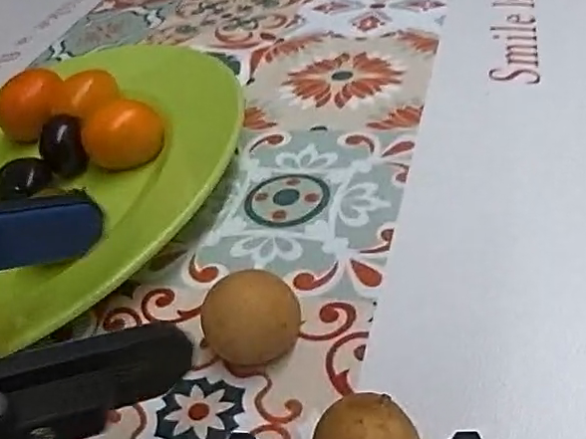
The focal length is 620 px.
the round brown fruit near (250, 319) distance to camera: 163 mm
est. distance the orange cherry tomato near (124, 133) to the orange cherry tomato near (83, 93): 51 mm
